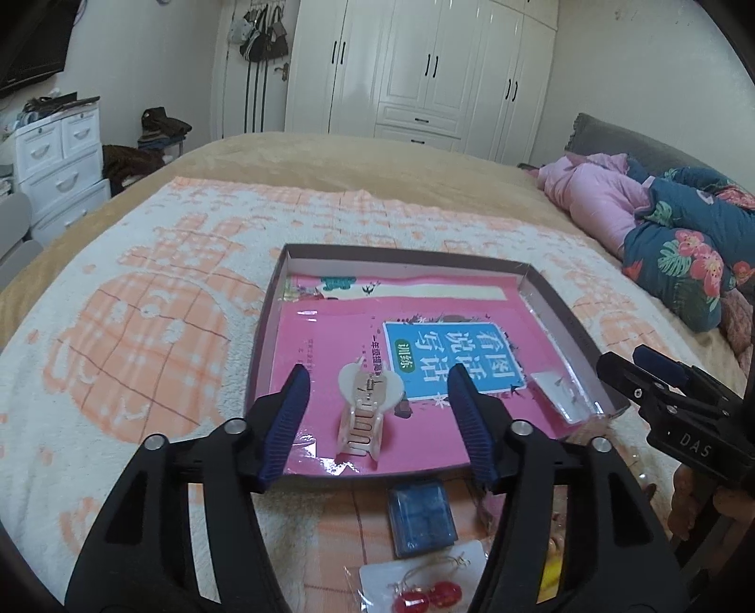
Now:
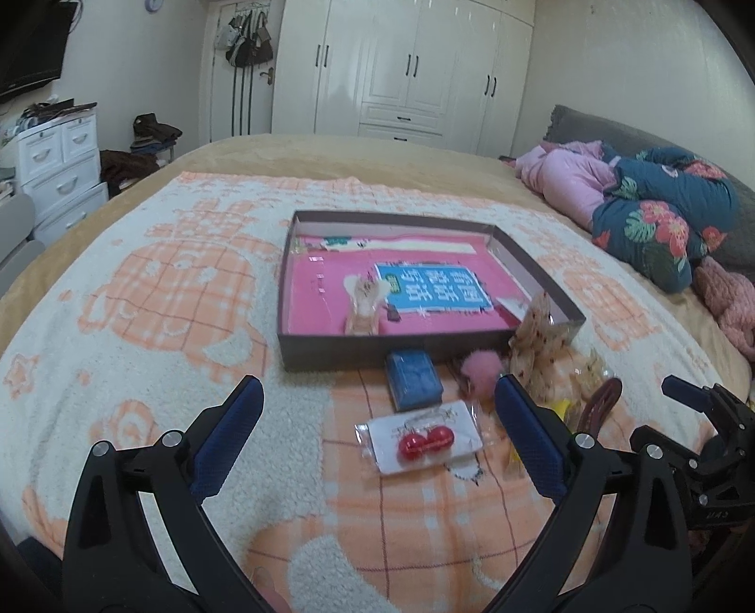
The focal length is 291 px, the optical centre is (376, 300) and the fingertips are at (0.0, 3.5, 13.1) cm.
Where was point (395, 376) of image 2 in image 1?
[398, 517]
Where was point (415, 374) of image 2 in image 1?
[424, 519]
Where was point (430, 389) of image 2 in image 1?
[439, 536]
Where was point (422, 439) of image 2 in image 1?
[422, 599]
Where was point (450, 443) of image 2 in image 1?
[455, 600]
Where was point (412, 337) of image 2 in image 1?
[421, 473]
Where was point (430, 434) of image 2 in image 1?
[433, 594]
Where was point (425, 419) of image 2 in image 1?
[431, 569]
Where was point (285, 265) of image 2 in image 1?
[264, 325]
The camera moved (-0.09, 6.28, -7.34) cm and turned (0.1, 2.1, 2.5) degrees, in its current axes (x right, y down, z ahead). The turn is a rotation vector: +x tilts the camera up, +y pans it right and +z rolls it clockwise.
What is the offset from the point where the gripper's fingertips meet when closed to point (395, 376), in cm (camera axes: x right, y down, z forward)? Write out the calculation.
In image 1: (398, 517)
Lens distortion: too large to triangulate
Depth ≈ 19.4 cm
Right of the camera = (x − centre x) × depth ÷ focal length = (395 − 376) × 19.4 ÷ 291 = 1.3 cm
Down from the camera = (y − centre y) × depth ÷ focal length = (376 − 300) × 19.4 ÷ 291 = 5.1 cm
Offset = (right, down, depth) − fingertips = (1.3, 5.1, 19.4) − (0.0, 3.5, 13.1) = (1.3, 1.6, 6.3) cm
Would the fingertips close on that exact spot? no
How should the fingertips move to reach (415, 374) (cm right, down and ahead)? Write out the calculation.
In image 1: (424, 519)
Lens distortion: too large to triangulate
Depth ≈ 19.2 cm
Right of the camera ≈ 2.7 cm
Down from the camera ≈ 5.0 cm
Offset = (right, down, depth) − fingertips = (2.7, 5.0, 19.2) − (0.0, 3.5, 13.1) = (2.7, 1.5, 6.1) cm
Would the fingertips close on that exact spot? no
